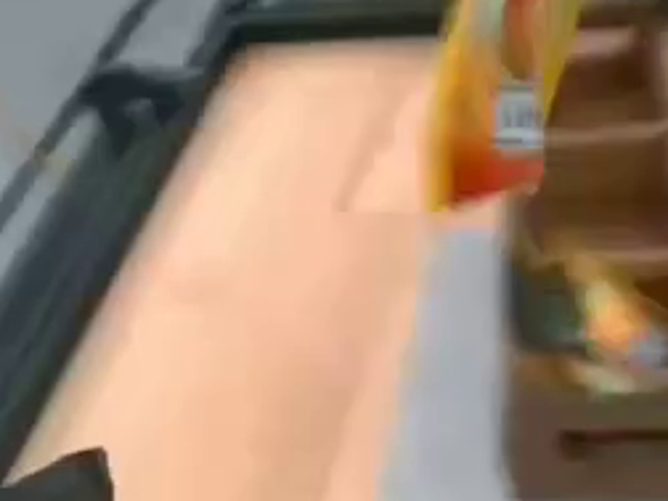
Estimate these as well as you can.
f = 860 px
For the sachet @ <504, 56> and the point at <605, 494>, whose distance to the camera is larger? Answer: the point at <605, 494>
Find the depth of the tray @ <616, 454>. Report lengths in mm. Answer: approximately 295 millimeters
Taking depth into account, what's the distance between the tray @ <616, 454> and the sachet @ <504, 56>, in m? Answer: approximately 0.183 meters
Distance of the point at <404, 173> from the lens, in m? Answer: approximately 0.474 meters
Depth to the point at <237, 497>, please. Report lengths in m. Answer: approximately 0.362 meters
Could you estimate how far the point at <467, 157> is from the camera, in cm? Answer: approximately 16.3 centimeters
